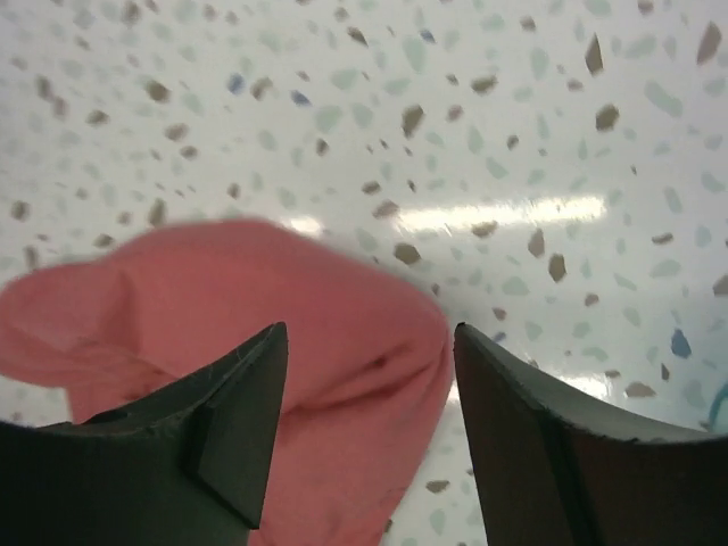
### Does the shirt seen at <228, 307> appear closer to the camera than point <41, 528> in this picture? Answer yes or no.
No.

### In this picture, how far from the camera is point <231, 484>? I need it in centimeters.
9.3

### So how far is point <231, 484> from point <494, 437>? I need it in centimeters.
5.8

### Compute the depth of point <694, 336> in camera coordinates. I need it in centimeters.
32.0

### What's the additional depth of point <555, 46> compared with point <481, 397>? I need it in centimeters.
20.7

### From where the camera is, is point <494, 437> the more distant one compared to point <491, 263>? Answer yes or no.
No.

